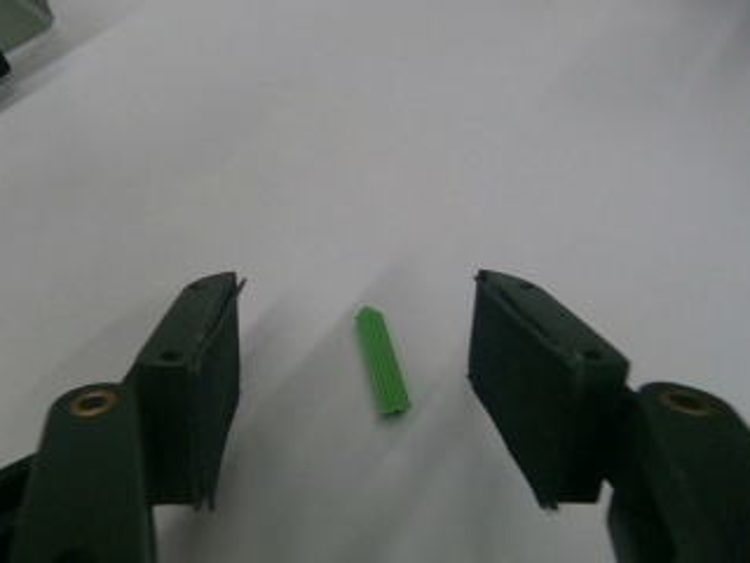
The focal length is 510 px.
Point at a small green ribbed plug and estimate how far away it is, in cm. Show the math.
Location: (383, 362)
Endpoints: (366, 307), (395, 413)
Apparent size = √((395 - 366)² + (413 - 307)²) = 110 px
Real size ≈ 2.6 cm
Distance from the camera = focal length × real size / apparent size = 510 × 2.6 / 110 = 12.1 cm
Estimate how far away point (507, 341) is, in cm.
8.4
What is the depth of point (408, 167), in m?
0.15
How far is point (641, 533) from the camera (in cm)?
6.2
